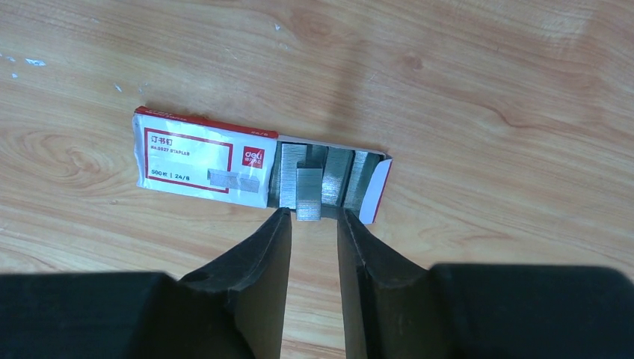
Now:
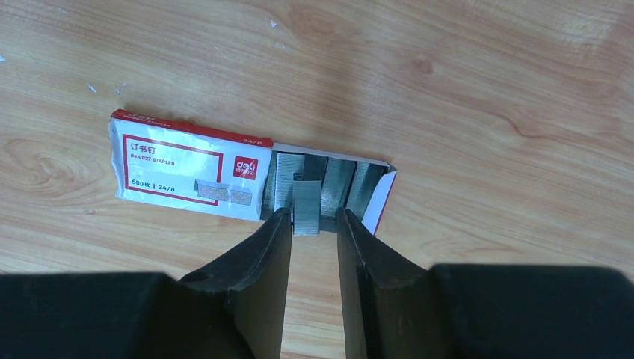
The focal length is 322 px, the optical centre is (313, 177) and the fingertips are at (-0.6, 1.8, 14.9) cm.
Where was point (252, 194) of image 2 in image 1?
[259, 181]
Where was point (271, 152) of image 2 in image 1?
[276, 142]
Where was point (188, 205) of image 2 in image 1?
[202, 193]
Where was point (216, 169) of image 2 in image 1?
[226, 158]
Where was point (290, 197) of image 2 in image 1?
[294, 184]
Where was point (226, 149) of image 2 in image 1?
[236, 140]
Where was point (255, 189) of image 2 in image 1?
[262, 177]
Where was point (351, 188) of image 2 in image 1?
[351, 176]
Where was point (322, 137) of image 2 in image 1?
[323, 129]
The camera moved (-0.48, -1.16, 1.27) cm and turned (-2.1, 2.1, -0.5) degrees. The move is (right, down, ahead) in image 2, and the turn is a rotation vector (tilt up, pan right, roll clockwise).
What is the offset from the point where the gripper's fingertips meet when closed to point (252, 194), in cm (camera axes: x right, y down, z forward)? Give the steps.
Same point in image 1: (259, 181)
Lens distortion: small
Corrected for the turn = (259, 181) rotated by (2.1, -2.1, 0.5) degrees = (247, 169)
Parallax in y = 169 − 194 = -25 px
Pixels from centre = 169 − 177 = -8 px
Depth = (focal length × move down − pixels from centre × move ahead) ÷ parallax = (322 × (-1.16) − (-8) × 1.27) ÷ (-25) = (-373.52 − (-10.16)) ÷ (-25) = -363.36 ÷ (-25) = 14.5 cm
Right of the camera = (x − centre x) × depth ÷ focal length = (252 − 313) × 14.5 ÷ 322 = -2.7 cm
Down from the camera = (y − centre y) × depth ÷ focal length = (194 − 177) × 14.5 ÷ 322 = 0.8 cm
Offset = (right, down, depth) − fingertips = (-2.7, 0.8, 14.5) − (-0.6, 1.8, 14.9) = (-2.1, -1.0, -0.4) cm
Between the fingers? maybe
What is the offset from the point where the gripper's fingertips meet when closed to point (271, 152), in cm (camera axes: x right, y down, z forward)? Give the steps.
Same point in image 1: (276, 142)
Lens distortion: small
Corrected for the turn = (276, 142) rotated by (2.1, -2.1, 0.5) degrees = (264, 129)
Parallax in y = 129 − 152 = -23 px
Pixels from centre = 129 − 177 = -48 px
Depth = (focal length × move down − pixels from centre × move ahead) ÷ parallax = (322 × (-1.16) − (-48) × 1.27) ÷ (-23) = (-373.52 − (-60.96)) ÷ (-23) = -312.56 ÷ (-23) = 13.6 cm
Right of the camera = (x − centre x) × depth ÷ focal length = (271 − 313) × 13.6 ÷ 322 = -1.8 cm
Down from the camera = (y − centre y) × depth ÷ focal length = (152 − 177) × 13.6 ÷ 322 = -1.1 cm
Offset = (right, down, depth) − fingertips = (-1.8, -1.1, 13.6) − (-0.6, 1.8, 14.9) = (-1.2, -2.9, -1.3) cm
Between the fingers? no
